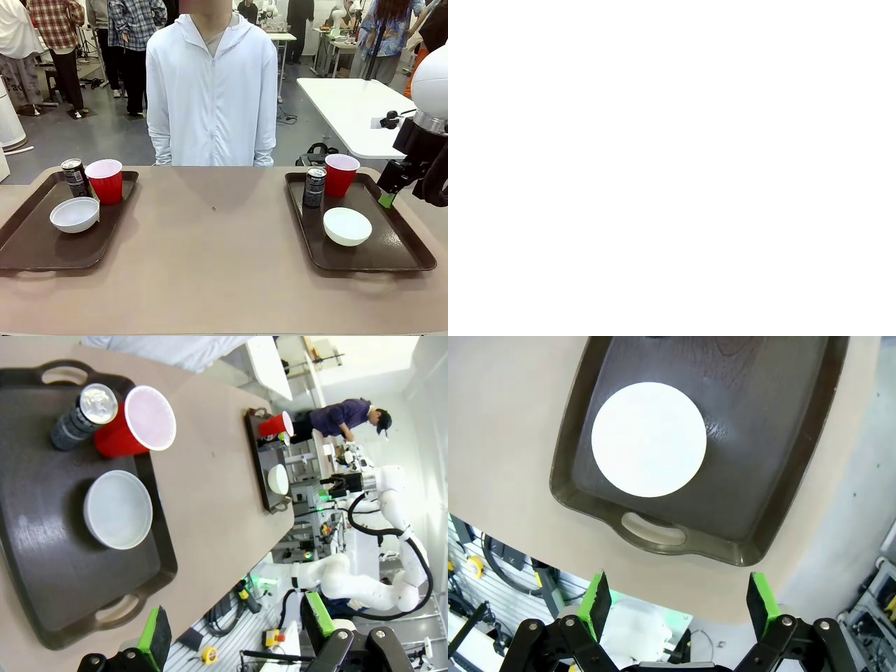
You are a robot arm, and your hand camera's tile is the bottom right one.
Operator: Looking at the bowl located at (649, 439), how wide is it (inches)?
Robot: ~4.4 inches.
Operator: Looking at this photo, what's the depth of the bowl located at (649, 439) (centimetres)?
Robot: ~23.4 centimetres.
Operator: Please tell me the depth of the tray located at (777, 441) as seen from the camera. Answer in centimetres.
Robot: ~27.7 centimetres.
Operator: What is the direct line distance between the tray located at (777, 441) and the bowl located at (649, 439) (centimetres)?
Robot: ~15.3 centimetres.
